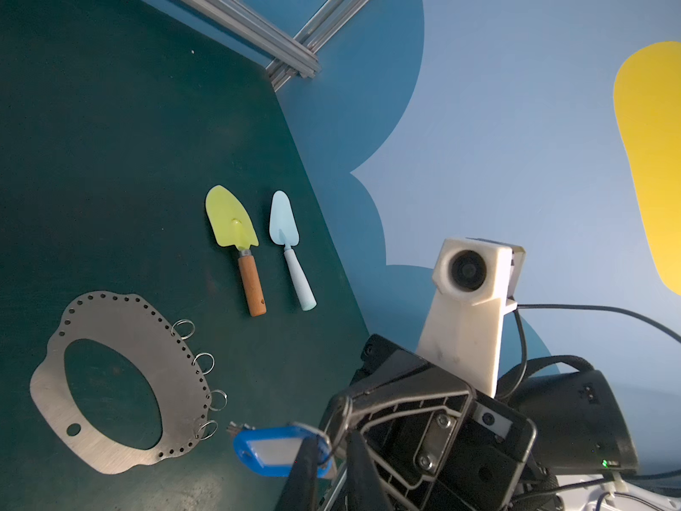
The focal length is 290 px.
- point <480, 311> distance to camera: 15.8 centimeters
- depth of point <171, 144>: 38.2 centimeters
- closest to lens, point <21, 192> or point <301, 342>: point <21, 192>
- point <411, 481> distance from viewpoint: 13.1 centimeters
